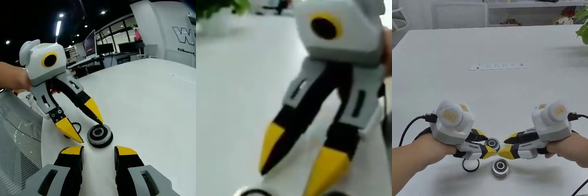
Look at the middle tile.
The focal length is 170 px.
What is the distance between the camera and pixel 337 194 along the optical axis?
0.133 metres

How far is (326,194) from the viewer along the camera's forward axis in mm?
133

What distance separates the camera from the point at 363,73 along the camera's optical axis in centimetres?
14.8

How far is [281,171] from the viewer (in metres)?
0.168

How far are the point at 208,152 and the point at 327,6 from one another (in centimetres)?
18.5

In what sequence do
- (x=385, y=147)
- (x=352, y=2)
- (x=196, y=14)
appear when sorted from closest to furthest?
(x=352, y=2) < (x=385, y=147) < (x=196, y=14)

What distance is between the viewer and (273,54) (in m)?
0.495

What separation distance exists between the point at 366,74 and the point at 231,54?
1.364 feet

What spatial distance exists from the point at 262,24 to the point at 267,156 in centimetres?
105.7

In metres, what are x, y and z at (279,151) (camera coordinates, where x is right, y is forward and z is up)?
(-0.013, 0.155, -0.049)

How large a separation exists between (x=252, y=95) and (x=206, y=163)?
0.150m

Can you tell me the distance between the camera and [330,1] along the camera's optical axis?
0.392 feet

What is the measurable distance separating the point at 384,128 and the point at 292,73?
0.724 ft

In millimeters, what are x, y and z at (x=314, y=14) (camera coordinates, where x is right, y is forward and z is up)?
(18, 130, 67)

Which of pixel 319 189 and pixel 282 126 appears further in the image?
pixel 282 126

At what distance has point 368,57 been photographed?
0.453 feet

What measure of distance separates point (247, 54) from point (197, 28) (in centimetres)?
69.1

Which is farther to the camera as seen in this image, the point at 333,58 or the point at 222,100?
the point at 222,100

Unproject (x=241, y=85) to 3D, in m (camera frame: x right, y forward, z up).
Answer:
(-0.095, 0.312, 0.025)

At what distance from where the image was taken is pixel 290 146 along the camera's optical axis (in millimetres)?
165

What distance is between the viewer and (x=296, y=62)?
450mm

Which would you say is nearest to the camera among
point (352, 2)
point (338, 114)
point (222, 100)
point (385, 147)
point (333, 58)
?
point (352, 2)

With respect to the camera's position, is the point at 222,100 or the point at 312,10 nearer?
the point at 312,10
